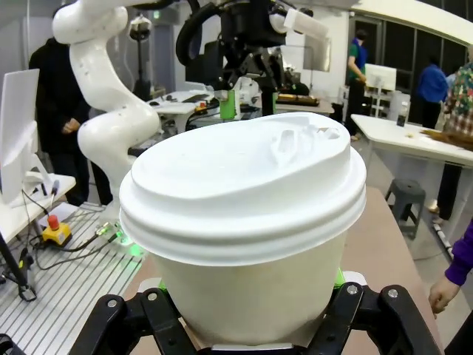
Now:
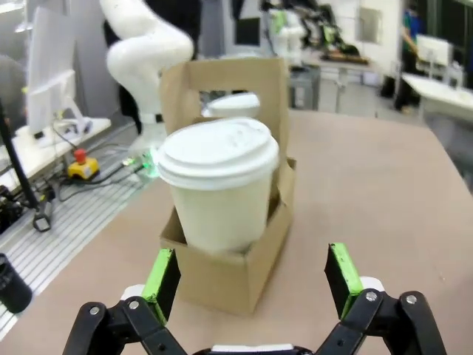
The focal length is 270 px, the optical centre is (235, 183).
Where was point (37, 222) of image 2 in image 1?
[23, 293]
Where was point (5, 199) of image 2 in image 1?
out of view
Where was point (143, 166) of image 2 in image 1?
[116, 235]
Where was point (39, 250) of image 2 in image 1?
[31, 320]
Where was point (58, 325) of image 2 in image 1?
out of view
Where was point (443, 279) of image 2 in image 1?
hidden
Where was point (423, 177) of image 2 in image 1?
[370, 245]
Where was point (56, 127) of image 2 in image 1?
[24, 186]
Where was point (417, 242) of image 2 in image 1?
hidden
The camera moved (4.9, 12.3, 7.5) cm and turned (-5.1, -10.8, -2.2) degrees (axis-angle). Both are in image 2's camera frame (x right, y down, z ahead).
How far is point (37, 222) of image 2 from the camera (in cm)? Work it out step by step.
Match in image 1: (23, 293)
Lens distortion: too large to triangulate
Estimated depth ≈ 57.0 cm
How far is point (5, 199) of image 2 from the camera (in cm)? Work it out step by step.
Match in image 1: out of view, so can't triangulate
Estimated depth ≈ 56.7 cm
